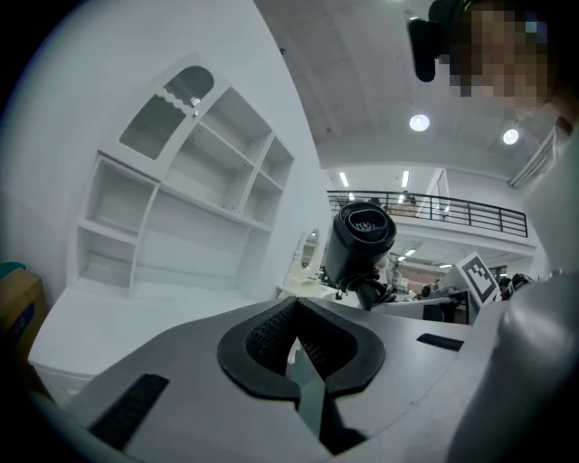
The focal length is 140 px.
### Depth comparison between the spot at pixel (193, 184) and the hair dryer at (362, 240): which is farther?
[A] the spot at pixel (193, 184)
[B] the hair dryer at (362, 240)
A

### Which one is more distant from the lens: the spot at pixel (283, 148) or the spot at pixel (378, 160)?
[A] the spot at pixel (283, 148)
[B] the spot at pixel (378, 160)
B

### The spot at pixel (342, 158) — depth?
[A] 327.4 centimeters
[B] 463.4 centimeters
B

### Looking at this photo, would you say the spot at pixel (349, 320) is nearer to the camera than the spot at pixel (250, 155)?
[A] No
[B] Yes
B

